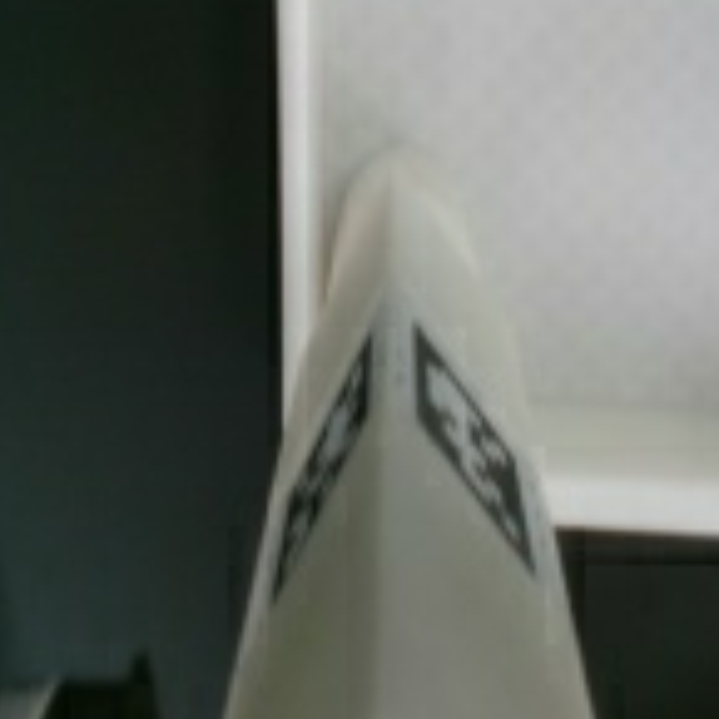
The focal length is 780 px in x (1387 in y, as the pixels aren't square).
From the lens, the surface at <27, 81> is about 19 cm away.
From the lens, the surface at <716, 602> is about 21 cm away.
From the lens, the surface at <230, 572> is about 21 cm away.
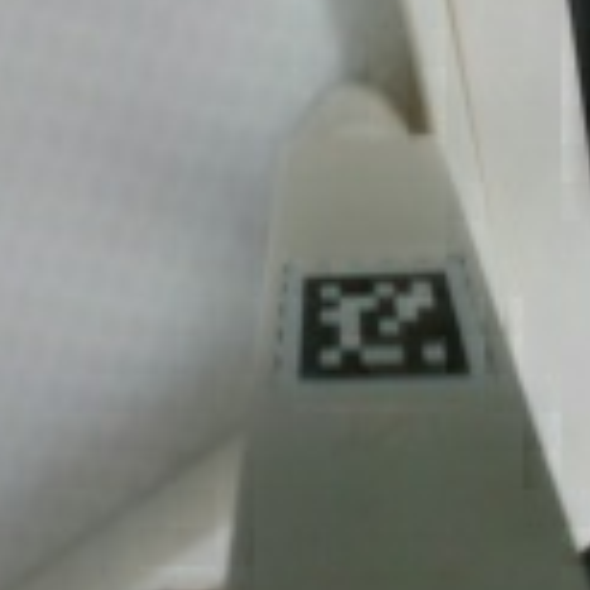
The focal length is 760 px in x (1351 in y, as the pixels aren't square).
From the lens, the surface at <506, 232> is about 14 cm away.
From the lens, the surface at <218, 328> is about 18 cm away.
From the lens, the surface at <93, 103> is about 17 cm away.
